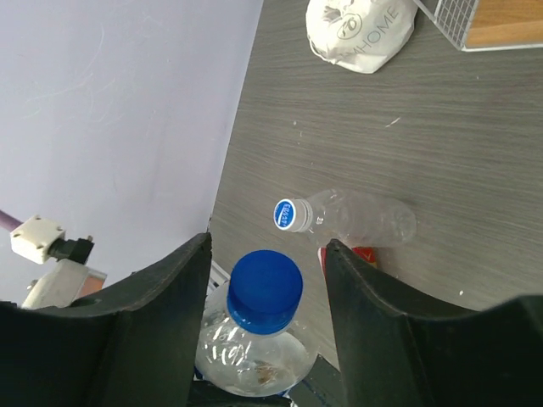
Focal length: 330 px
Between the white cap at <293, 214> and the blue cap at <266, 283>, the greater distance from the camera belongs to the white cap.
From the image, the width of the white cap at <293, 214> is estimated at 3.6 cm.
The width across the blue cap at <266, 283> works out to 2.8 cm.
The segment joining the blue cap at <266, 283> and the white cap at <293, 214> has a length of 17.1 cm.
